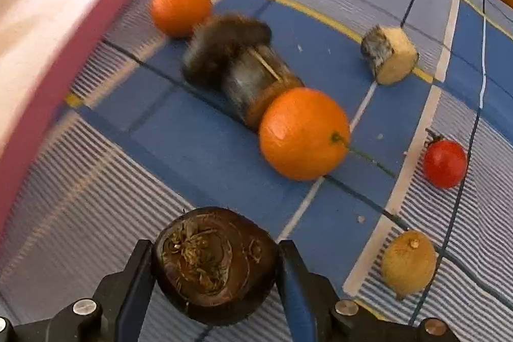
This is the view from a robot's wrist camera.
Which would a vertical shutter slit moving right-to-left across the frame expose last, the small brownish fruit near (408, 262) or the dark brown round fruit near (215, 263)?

the dark brown round fruit

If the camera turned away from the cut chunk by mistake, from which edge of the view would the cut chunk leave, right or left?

right

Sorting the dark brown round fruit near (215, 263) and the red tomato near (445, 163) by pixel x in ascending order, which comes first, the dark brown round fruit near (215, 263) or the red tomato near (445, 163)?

the dark brown round fruit

